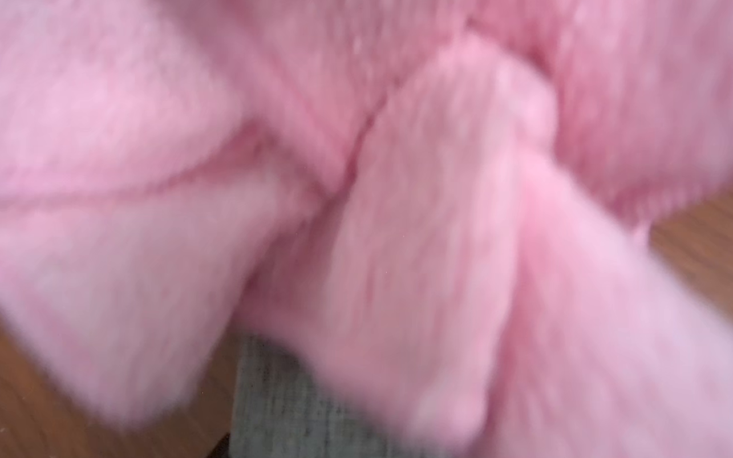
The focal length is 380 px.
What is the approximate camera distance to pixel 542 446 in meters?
0.044

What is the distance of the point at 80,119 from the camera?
0.048 meters

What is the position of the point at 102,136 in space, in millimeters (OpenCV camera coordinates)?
(-34, -11, 49)

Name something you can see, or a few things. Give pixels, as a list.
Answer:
- cloth (367, 49)

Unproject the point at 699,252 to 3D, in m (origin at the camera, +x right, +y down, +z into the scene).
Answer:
(0.089, 0.006, 0.100)

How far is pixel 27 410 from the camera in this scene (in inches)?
5.02

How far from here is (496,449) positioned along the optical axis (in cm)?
4.6

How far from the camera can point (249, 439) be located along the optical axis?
0.077 metres

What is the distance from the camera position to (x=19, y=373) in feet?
0.430

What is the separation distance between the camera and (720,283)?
0.098 meters

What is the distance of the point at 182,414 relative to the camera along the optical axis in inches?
4.62
